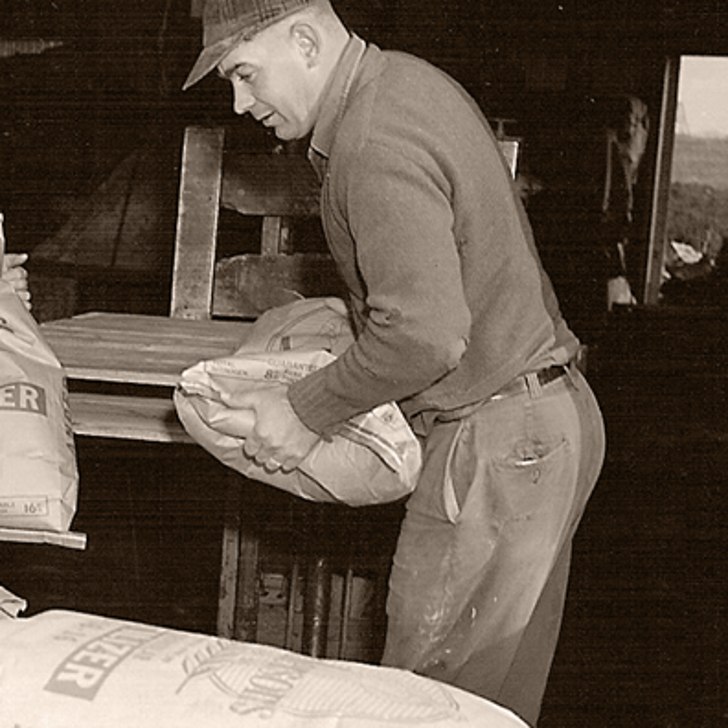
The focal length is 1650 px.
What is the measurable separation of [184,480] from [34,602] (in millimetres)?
824

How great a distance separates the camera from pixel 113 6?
885cm

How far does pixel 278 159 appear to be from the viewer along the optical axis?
555 centimetres

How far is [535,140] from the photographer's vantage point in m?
8.70

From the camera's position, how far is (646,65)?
344 inches

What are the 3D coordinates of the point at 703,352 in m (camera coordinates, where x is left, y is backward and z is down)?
(-1.71, -8.40, -0.06)

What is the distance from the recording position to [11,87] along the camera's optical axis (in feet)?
30.1

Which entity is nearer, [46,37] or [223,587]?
[223,587]

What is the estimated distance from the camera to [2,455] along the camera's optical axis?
3636 millimetres

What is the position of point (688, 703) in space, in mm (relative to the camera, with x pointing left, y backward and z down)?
(-1113, -5641, 1164)

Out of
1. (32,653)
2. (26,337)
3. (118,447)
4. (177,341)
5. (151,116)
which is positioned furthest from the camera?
(151,116)

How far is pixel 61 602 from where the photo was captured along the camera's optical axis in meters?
6.27

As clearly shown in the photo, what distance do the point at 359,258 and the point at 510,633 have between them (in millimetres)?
888

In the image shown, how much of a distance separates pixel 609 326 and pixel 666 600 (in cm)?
200

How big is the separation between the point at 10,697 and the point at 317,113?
1.41 m

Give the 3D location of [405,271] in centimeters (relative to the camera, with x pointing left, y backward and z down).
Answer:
(-8, -315, -17)

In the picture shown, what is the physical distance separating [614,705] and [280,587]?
123 cm

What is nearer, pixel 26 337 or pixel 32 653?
pixel 32 653

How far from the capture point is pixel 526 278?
341 centimetres

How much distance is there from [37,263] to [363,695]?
631cm

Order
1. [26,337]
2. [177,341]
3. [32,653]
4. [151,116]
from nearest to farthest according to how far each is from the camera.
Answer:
[32,653] < [26,337] < [177,341] < [151,116]

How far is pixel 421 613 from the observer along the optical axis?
3.55 metres

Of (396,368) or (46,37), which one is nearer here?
(396,368)
